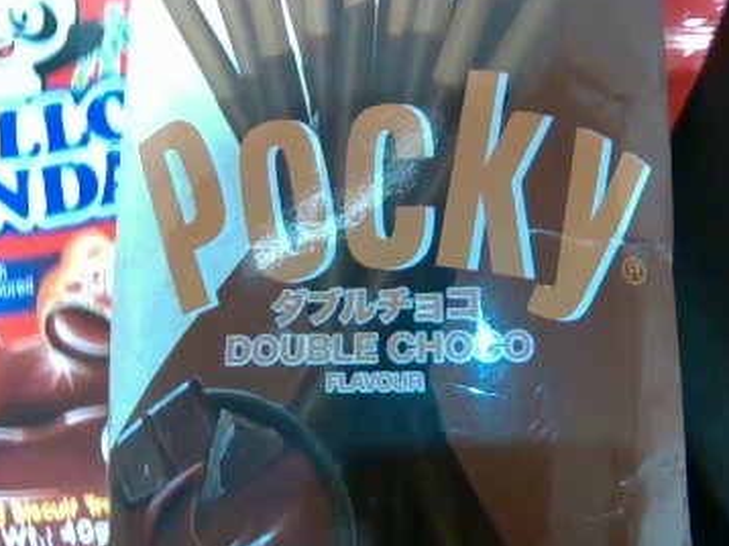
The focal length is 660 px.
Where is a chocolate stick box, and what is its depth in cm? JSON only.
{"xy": [402, 516], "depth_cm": 6.5}
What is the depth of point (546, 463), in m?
0.066
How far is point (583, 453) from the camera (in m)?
0.067
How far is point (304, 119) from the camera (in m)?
0.072
